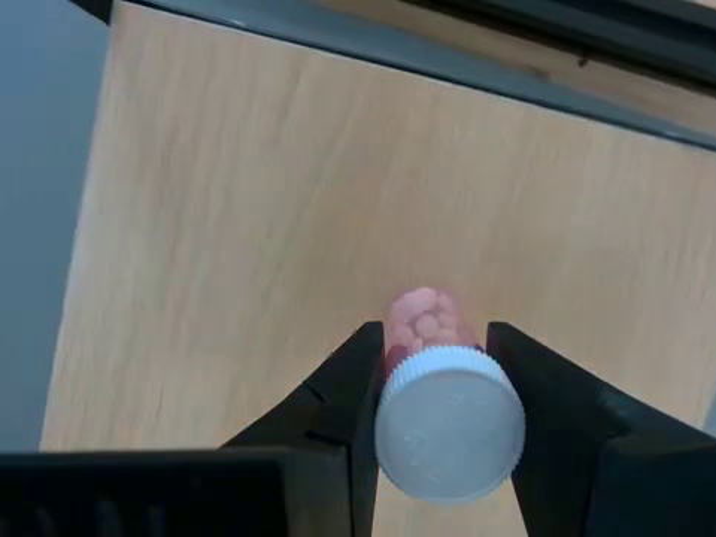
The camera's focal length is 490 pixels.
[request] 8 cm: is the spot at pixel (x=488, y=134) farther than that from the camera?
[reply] yes
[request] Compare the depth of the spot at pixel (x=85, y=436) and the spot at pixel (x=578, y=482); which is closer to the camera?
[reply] The spot at pixel (x=578, y=482) is closer to the camera.
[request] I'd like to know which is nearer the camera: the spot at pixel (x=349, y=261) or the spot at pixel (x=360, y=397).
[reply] Looks like the spot at pixel (x=360, y=397).
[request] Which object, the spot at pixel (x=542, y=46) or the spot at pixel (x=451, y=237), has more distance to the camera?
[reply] The spot at pixel (x=542, y=46) is further.
